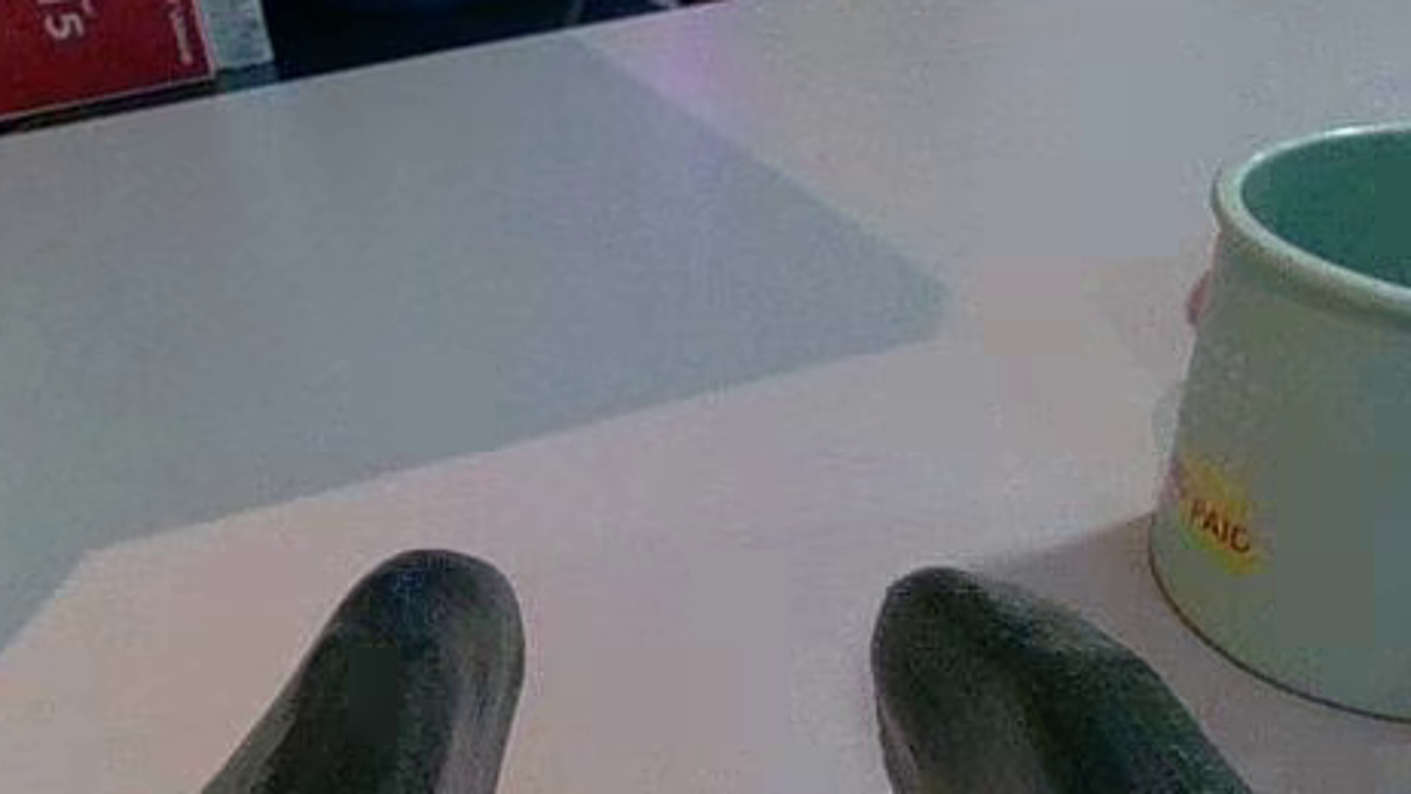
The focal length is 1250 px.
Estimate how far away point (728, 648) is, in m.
0.254
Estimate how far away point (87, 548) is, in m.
0.305
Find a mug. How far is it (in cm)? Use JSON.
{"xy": [1363, 517], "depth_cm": 20.0}
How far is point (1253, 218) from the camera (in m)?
0.225
